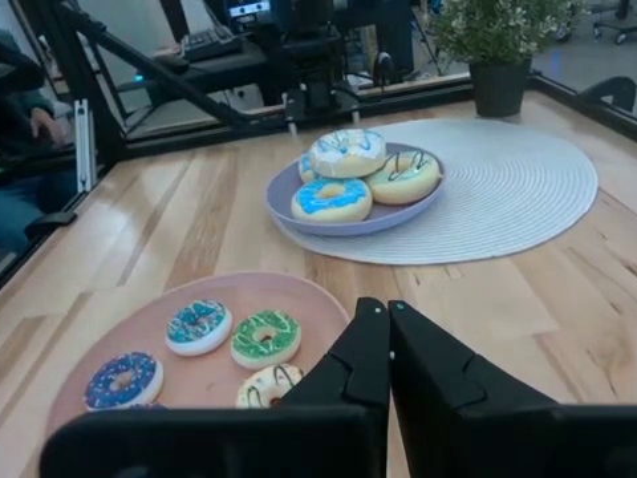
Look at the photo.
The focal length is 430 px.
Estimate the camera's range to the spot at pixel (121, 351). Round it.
13 in
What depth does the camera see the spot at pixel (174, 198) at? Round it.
23 in
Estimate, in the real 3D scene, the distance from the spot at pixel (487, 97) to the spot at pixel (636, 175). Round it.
10 in
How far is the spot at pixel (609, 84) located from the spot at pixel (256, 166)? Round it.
20 in
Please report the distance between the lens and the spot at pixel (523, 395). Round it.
2 in
